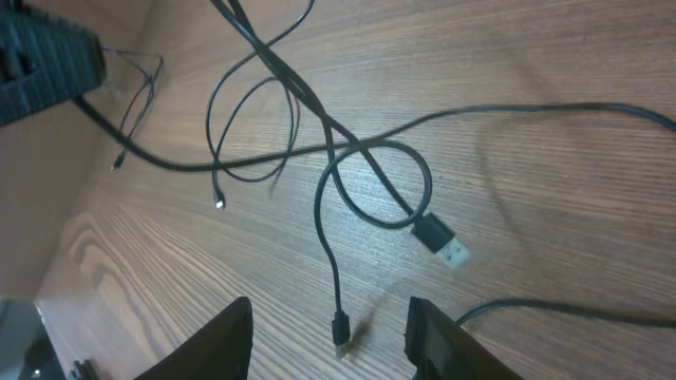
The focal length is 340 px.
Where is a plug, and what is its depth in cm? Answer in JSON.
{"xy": [341, 321], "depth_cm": 25.0}
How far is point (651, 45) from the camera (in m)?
0.19
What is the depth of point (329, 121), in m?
0.33
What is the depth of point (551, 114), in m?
0.21
